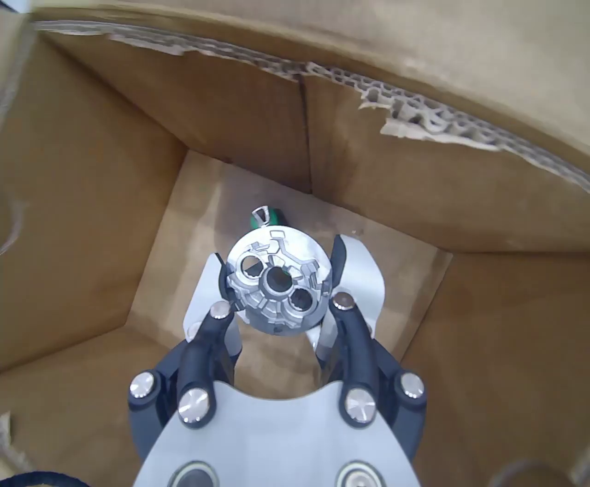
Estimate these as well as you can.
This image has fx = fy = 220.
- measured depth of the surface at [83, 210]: 16.3 cm
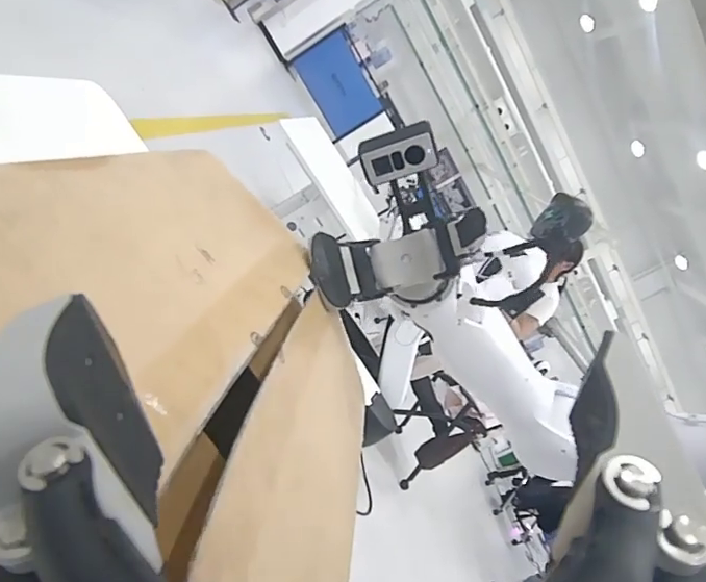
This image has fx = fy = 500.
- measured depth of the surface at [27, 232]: 17.0 cm
